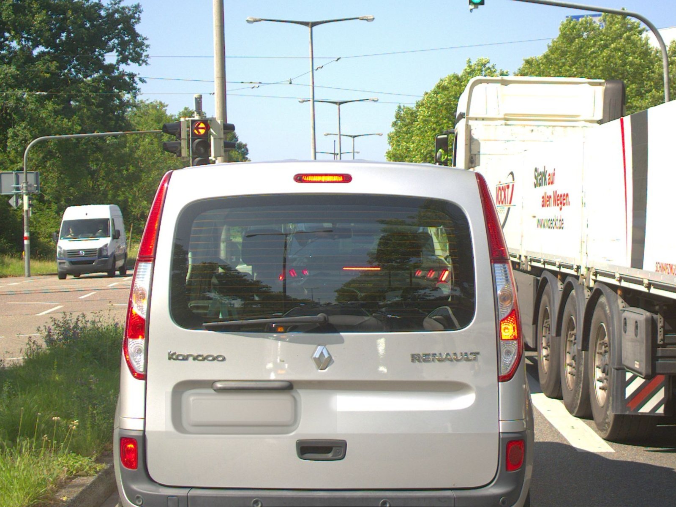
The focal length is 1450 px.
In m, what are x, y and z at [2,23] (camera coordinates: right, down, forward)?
(-16.69, -11.36, 72.15)

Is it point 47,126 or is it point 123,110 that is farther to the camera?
point 123,110

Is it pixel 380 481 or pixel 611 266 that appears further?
pixel 611 266

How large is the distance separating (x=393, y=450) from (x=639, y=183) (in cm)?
395

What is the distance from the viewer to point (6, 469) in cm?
741

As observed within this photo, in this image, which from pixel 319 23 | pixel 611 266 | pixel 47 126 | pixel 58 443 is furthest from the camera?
pixel 47 126

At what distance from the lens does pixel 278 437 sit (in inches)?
231

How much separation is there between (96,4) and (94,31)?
1.52 meters

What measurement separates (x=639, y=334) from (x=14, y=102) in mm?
60977

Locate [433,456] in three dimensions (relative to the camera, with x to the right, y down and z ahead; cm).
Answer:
(38, 79, 570)

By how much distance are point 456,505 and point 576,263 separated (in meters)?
6.00

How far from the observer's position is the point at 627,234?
31.0 feet

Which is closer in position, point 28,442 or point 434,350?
point 434,350

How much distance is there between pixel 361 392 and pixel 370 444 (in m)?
0.20

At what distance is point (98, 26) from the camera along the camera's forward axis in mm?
75511

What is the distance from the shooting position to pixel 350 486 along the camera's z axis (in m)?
5.69

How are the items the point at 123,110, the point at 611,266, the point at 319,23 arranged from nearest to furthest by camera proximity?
the point at 611,266 < the point at 319,23 < the point at 123,110

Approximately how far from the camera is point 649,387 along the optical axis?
944 cm

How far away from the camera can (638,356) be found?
945 cm

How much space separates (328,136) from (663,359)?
51936mm

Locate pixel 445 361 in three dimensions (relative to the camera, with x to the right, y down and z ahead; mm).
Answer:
(424, 421, 5712)

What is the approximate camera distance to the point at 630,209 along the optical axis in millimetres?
9358

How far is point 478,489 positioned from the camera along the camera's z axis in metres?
5.69
